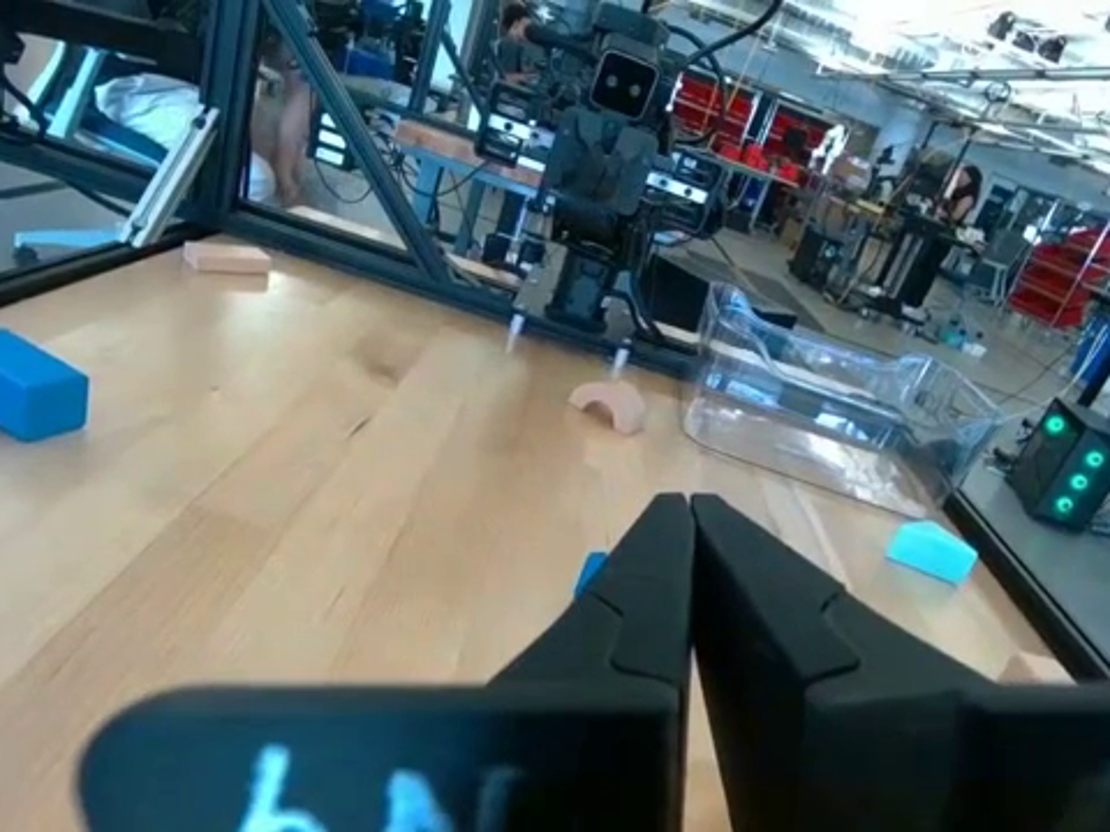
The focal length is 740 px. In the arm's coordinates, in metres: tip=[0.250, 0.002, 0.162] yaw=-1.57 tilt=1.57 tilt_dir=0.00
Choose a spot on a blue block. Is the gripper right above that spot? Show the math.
Blue block: at (1, 377)
Spot straight below the gripper: below the picture
Offset right in the picture ~ -0.275 m
Offset up in the picture ~ 0.235 m
Picture right, in the arm's axes = (cos(yaw), sin(yaw)) = (cos(-1.57), sin(-1.57)) = (0.001, -1.000)
Picture up, in the arm's axes = (-sin(yaw), cos(yaw)) = (1.000, 0.001)
Move = offset right * picture right + offset up * picture up = -0.275 * (0.001, -1.000) + 0.235 * (1.000, 0.001) = (0.235, 0.275) m
Goal = tip + move = (0.250, 0.002) + (0.235, 0.275) = (0.485, 0.277) m
Length of the move = sqrt(0.235**2 + 0.275**2) = 0.362 m
Lined up (within 0.02 m)? 0.362 >= 0.02, so no
